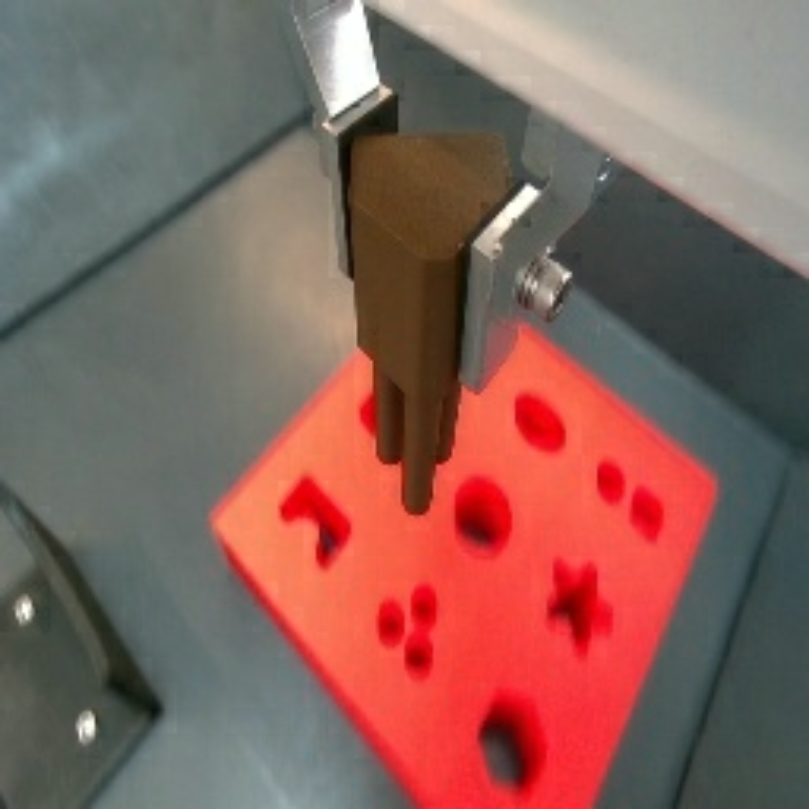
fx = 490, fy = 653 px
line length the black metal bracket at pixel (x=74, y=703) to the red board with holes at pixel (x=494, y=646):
0.246 meters
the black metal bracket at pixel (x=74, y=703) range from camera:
0.287 meters
